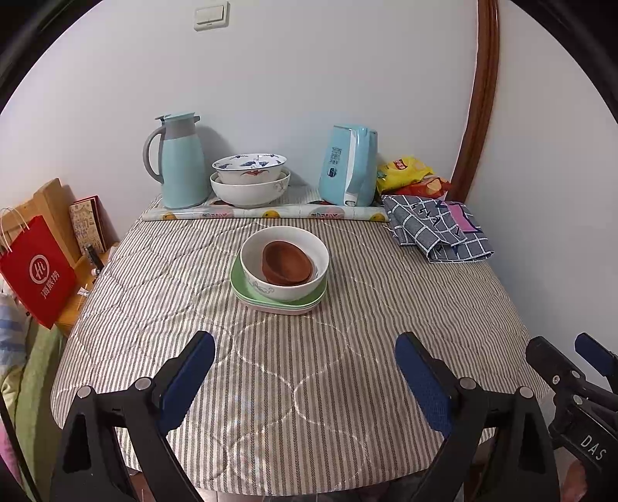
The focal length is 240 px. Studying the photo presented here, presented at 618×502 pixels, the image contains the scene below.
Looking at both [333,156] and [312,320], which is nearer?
[312,320]

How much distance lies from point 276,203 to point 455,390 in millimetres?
564

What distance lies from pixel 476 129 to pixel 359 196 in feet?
1.656

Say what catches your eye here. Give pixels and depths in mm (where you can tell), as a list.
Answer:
- small brown bowl [287, 263]: 341 mm
- light blue jug [181, 165]: 465 mm
- table [309, 386]: 265 mm
- light blue kettle [349, 172]: 496 mm
- folded checked cloth [436, 228]
- rolled mat [267, 212]: 506 mm

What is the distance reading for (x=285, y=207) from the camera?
20.22 inches

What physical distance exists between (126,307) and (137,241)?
0.191 meters

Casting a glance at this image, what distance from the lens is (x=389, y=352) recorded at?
30.0 cm

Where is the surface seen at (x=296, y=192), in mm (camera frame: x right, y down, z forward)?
(-23, -207, 625)

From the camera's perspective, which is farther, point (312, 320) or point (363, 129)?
point (363, 129)

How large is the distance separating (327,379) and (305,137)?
0.586m

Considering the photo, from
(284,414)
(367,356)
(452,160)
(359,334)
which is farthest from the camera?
(452,160)

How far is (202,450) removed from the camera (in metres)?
0.189

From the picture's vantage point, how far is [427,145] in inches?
23.79

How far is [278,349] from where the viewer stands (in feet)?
0.978

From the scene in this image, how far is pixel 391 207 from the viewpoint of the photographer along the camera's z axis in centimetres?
49.7

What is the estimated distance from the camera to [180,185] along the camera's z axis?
493 mm

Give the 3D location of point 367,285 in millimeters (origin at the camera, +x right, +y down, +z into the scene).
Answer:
(106, 29, 395)

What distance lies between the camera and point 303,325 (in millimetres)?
329
